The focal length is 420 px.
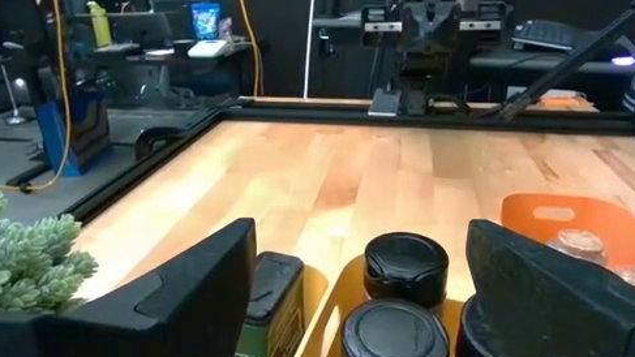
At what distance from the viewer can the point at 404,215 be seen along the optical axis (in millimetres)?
474

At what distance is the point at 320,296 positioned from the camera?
0.28 m

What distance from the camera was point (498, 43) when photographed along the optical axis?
1.794ft

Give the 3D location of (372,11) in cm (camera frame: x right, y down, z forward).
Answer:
(7.4, -22.6, 56.2)

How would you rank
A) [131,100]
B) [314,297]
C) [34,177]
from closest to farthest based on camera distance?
[314,297] < [34,177] < [131,100]

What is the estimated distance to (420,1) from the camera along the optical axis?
1.779ft

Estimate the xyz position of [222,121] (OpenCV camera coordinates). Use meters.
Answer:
(-0.181, -0.108, 0.795)

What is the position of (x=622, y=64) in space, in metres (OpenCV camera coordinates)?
(0.646, -0.242, 0.889)

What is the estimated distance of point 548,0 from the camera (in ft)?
6.01

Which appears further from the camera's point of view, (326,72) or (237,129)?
(326,72)

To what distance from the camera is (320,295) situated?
0.28 meters

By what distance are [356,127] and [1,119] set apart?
12.901 feet

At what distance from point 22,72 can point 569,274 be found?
114.26 inches

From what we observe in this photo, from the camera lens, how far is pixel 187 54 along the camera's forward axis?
7.186 ft

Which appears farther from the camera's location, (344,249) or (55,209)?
(55,209)

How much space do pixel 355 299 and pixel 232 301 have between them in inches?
7.33

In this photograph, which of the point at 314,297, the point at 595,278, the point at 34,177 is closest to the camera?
the point at 595,278

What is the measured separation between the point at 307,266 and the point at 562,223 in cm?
25.2

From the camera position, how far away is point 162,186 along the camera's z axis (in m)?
0.55

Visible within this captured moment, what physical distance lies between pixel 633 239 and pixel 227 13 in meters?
2.53

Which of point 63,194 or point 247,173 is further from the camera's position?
point 63,194

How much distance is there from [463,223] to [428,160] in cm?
17.0

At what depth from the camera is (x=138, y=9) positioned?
2527mm
